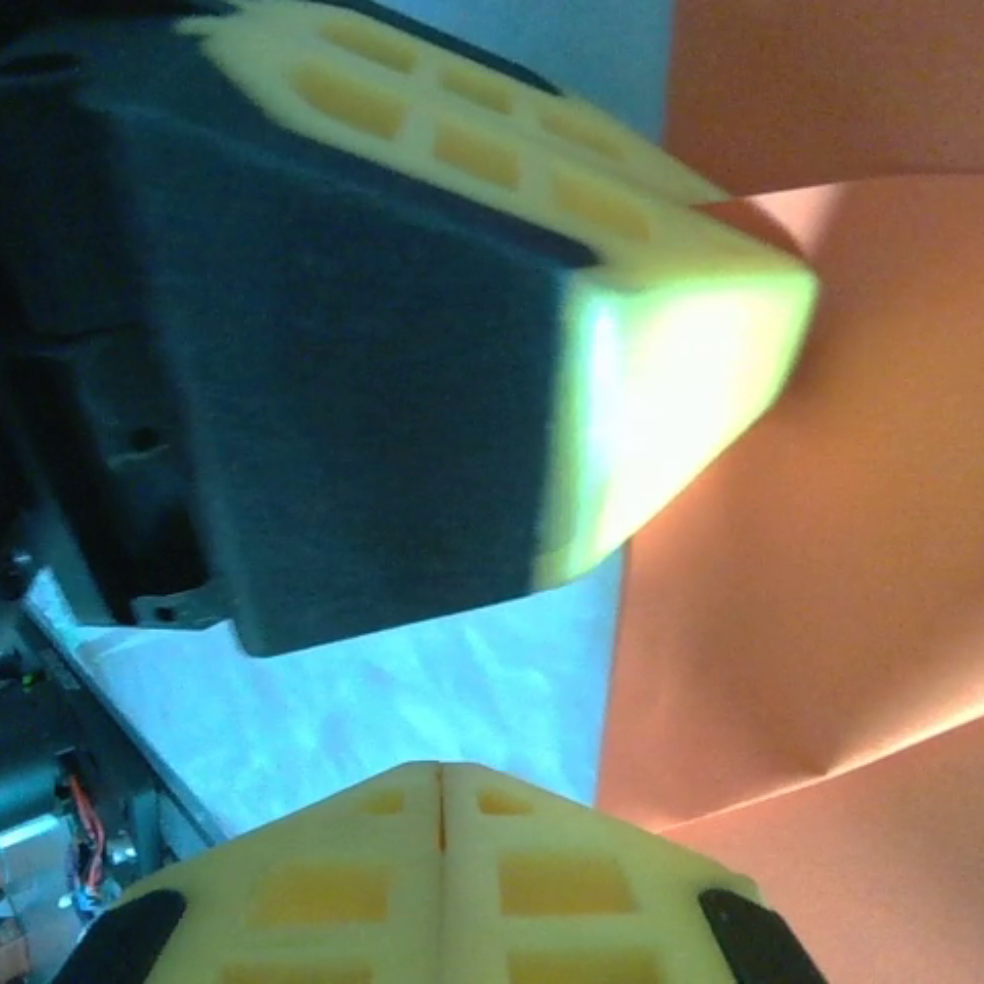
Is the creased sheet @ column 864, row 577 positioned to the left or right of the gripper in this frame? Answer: right
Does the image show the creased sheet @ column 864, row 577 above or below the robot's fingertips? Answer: above
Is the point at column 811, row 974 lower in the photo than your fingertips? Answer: yes
